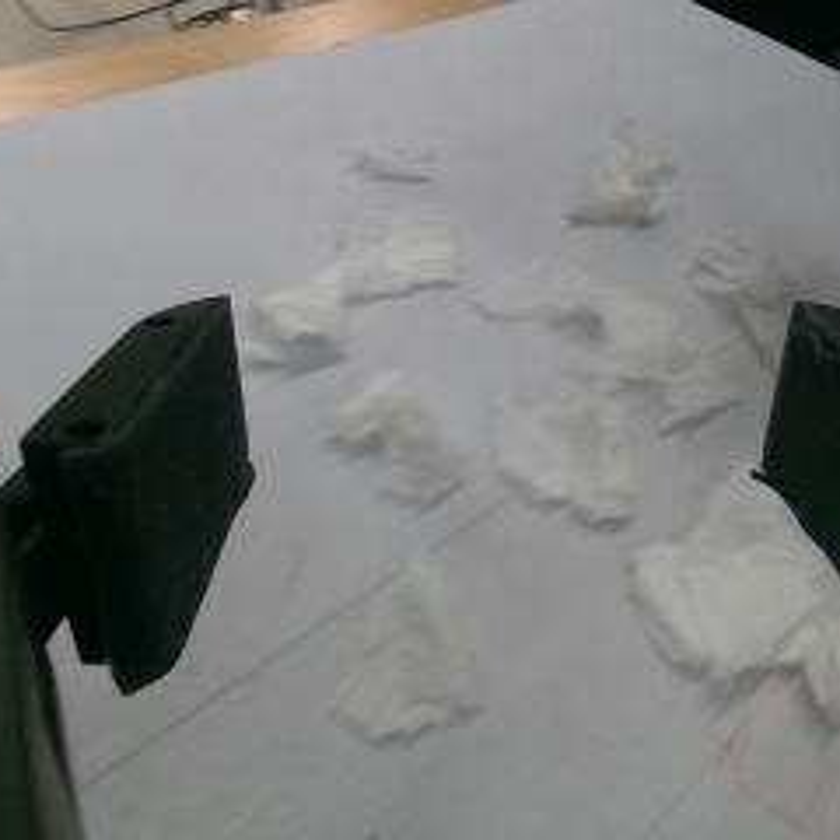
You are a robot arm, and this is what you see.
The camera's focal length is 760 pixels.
From where this photo was taken, how far away is the paper scraps, in millimetres? Answer in JSON.

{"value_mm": 257}

Not the length, the width: how wide is the paper scraps, in millimetres? Answer in JSON.

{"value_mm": 45}

